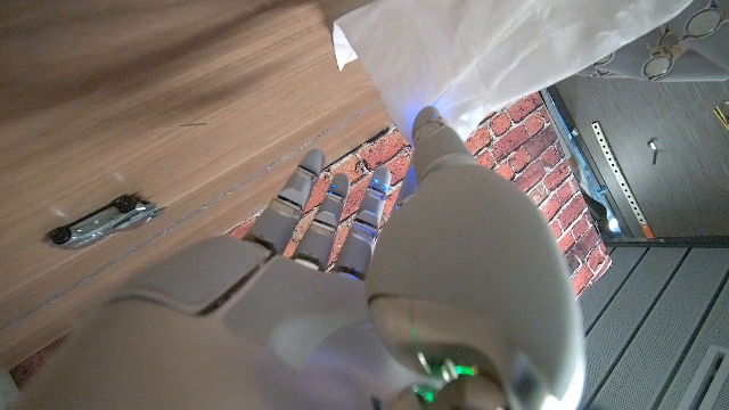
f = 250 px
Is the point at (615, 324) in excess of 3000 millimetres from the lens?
No.
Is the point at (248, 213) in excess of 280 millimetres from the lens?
Yes.
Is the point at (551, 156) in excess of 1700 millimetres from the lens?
No.
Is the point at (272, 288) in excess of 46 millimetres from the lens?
Yes.
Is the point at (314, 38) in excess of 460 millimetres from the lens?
No.
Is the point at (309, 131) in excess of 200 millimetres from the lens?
Yes.
